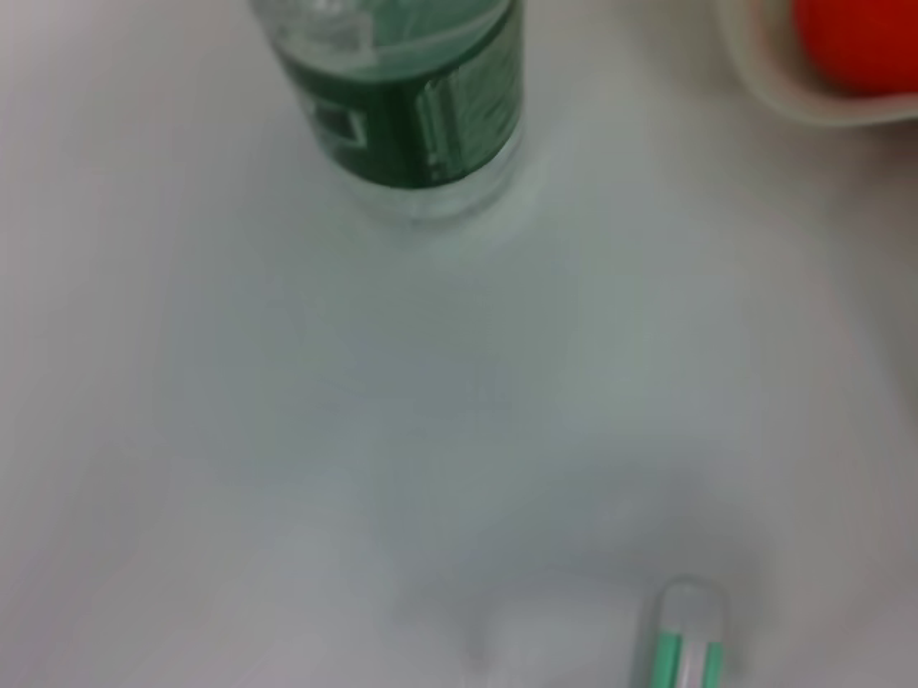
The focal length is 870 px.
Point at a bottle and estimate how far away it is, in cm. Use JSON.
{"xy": [418, 101], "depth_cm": 18.9}
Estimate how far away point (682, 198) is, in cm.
25.5
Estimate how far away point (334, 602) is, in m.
0.229
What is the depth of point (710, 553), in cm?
22.7
